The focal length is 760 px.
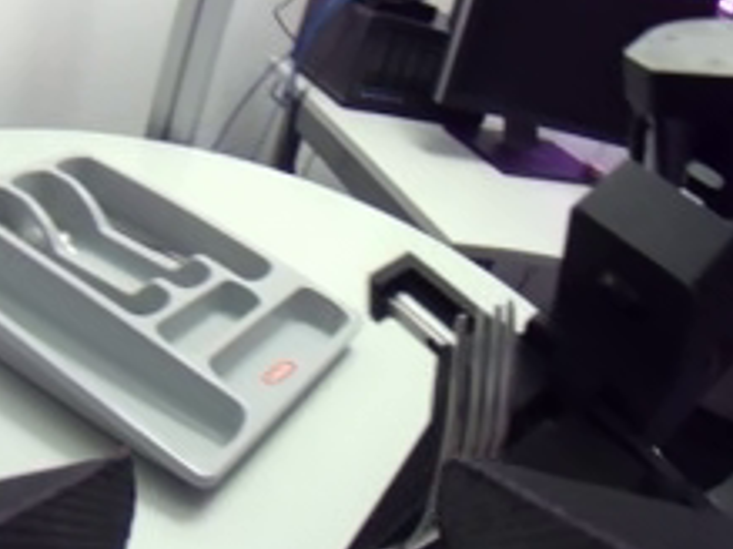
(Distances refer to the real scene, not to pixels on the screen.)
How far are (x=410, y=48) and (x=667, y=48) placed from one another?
4.106 feet

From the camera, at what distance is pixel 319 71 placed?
4.813ft

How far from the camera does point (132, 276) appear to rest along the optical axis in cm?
69.1

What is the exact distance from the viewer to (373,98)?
4.773 feet

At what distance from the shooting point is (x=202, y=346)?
622 millimetres

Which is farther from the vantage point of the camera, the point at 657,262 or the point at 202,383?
the point at 202,383

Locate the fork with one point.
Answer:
[476,363]

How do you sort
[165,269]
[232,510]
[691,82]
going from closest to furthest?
[691,82], [232,510], [165,269]

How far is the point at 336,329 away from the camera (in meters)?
0.717

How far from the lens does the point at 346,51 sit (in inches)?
55.05

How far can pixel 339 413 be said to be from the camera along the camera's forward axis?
62.8 cm

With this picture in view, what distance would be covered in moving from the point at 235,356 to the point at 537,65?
0.941m

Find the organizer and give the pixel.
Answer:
(249,373)

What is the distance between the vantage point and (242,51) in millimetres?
1563

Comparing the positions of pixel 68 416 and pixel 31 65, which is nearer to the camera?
pixel 68 416

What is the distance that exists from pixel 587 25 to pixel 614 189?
1273 millimetres

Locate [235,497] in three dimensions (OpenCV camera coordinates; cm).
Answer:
(-8.9, 15.5, 50.7)

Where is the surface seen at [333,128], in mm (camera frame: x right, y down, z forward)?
(-59, -265, 1366)

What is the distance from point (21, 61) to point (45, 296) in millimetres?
560
